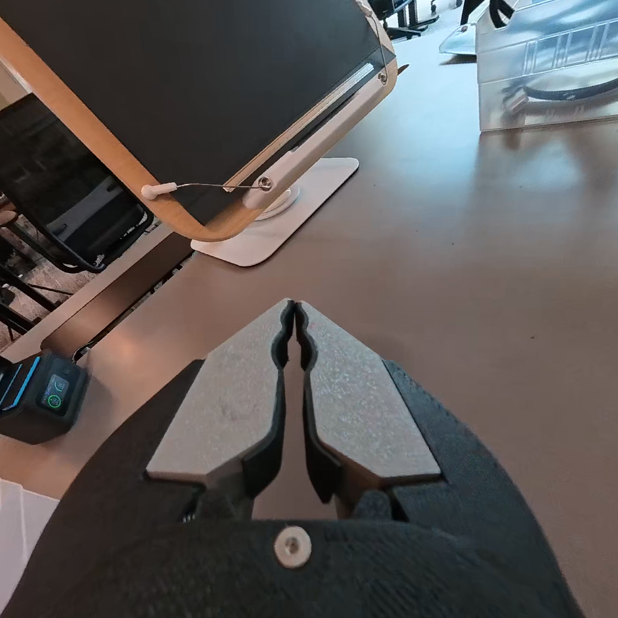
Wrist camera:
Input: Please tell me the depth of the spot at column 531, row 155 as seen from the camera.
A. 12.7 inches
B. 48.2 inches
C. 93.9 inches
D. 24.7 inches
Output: A. 12.7 inches
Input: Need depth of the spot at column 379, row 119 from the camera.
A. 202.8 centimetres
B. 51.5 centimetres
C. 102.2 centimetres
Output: B. 51.5 centimetres
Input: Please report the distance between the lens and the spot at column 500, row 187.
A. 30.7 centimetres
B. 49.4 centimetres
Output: A. 30.7 centimetres
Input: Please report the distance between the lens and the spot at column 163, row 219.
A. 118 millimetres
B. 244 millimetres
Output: B. 244 millimetres
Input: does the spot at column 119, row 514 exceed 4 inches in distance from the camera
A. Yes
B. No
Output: B. No
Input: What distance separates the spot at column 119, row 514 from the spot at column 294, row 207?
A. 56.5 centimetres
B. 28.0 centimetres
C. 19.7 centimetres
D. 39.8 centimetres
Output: D. 39.8 centimetres
